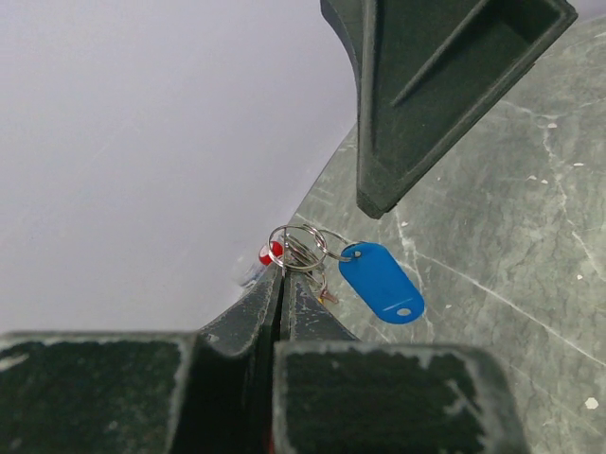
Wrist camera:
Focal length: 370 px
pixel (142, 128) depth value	0.540 meters
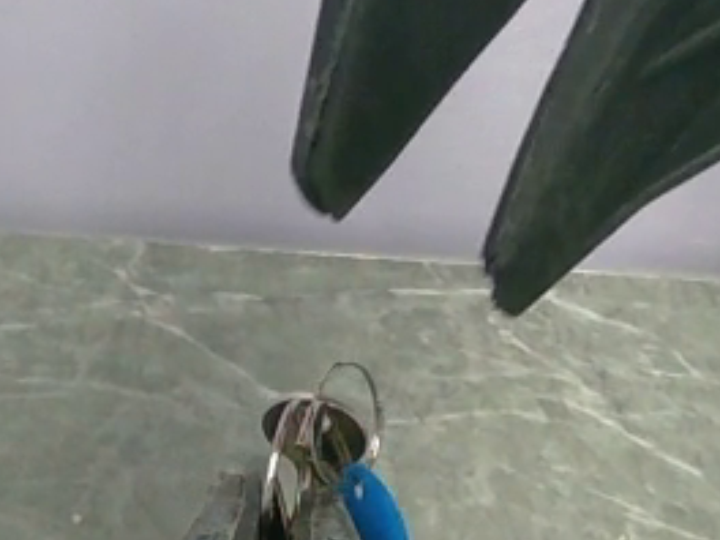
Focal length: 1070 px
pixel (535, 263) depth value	0.151 meters
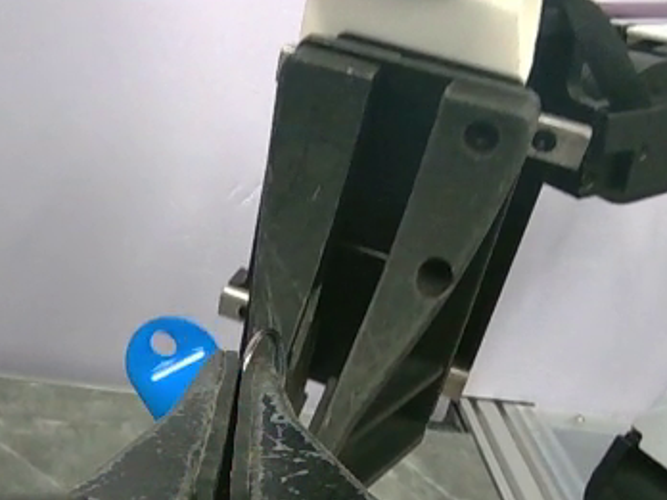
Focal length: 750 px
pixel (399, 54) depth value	0.187 meters
